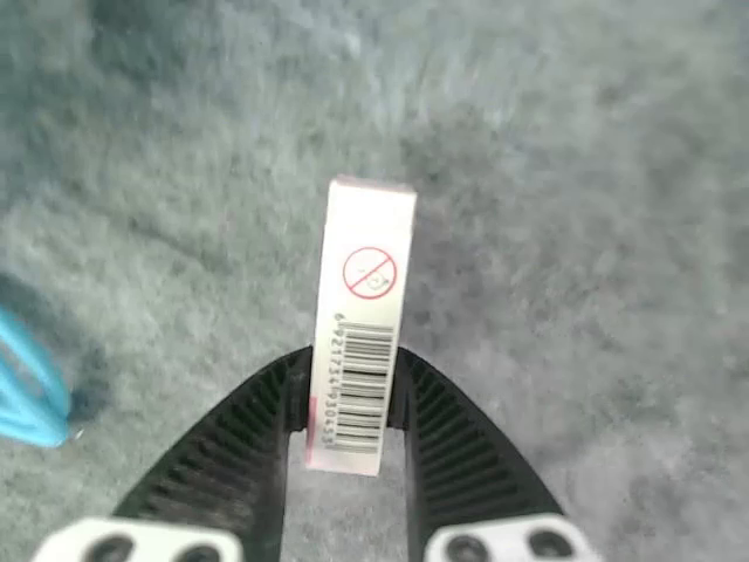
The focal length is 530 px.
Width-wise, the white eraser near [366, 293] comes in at 0.7 inches.
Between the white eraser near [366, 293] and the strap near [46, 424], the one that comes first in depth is the white eraser.
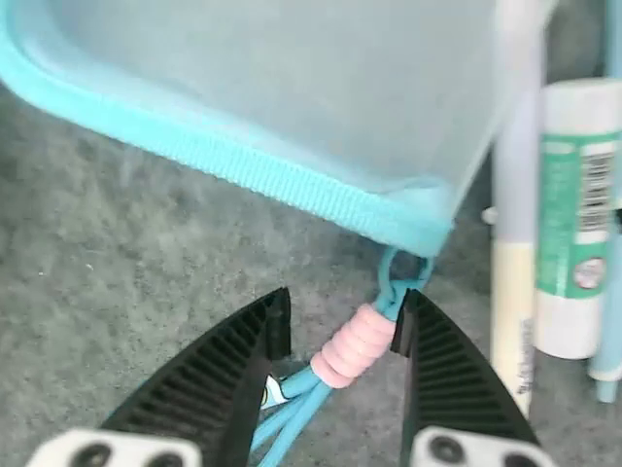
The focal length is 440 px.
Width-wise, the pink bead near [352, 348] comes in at 0.6 inches.
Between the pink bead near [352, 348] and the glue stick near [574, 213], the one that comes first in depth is the glue stick.
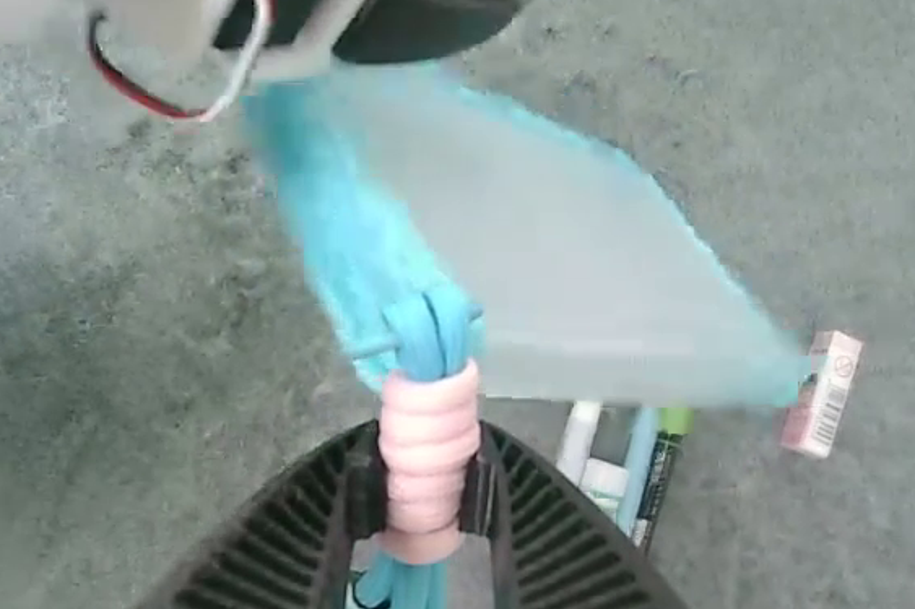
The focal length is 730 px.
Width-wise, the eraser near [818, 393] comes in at 1.0 inches.
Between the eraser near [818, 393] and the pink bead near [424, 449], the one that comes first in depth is the pink bead.
